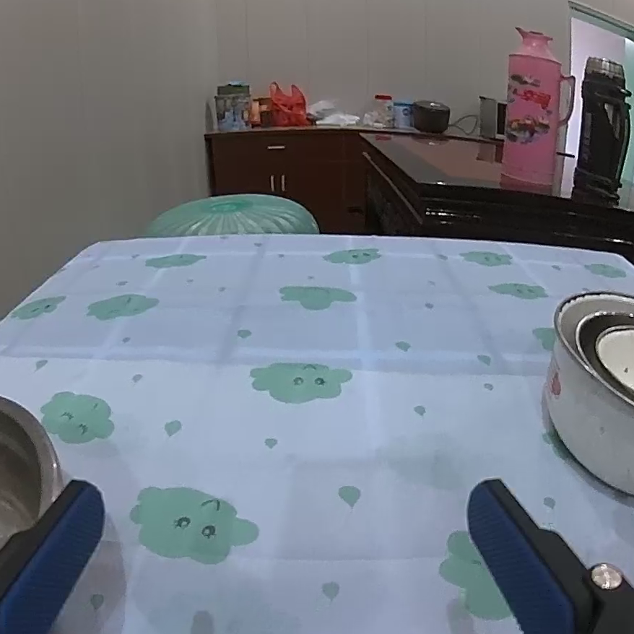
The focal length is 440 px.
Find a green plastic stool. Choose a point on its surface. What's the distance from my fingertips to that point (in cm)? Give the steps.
Where the fingertips would meet: pixel (282, 473), depth ≈ 13.1 cm
Green plastic stool: pixel (237, 214), depth ≈ 115.2 cm
Forward = object depth − fingertip depth = 115.2 − 13.1 = 102.1 cm
Right of the fingertips ≈ -12.2 cm
Down from the fingertips ≈ -42.4 cm
Total distance = √(forward² + right² + down²) = √(102.1² + (-12.2)² + (-42.4)²) = 111.2 cm
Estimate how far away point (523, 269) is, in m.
0.45
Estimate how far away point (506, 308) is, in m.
0.38
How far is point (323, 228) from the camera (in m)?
2.62
